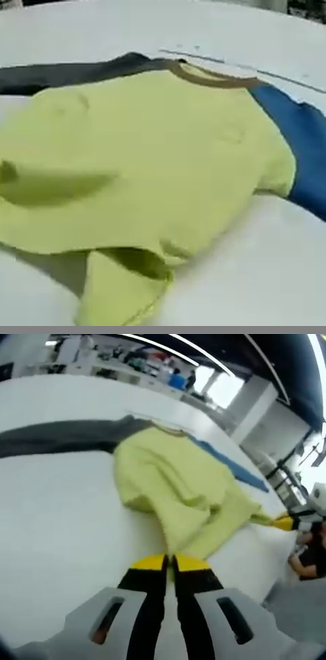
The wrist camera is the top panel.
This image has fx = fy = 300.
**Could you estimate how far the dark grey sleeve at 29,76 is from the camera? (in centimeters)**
Approximately 45.8cm.

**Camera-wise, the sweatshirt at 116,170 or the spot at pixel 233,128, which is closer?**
The sweatshirt at 116,170 is nearer the lens.

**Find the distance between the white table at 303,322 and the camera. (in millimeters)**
Estimated at 159mm.

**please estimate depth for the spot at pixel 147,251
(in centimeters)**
It's about 18.6cm away.

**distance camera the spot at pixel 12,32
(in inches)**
Estimated at 32.1in.

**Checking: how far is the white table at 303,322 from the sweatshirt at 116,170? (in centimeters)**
They're about 18.1cm apart.

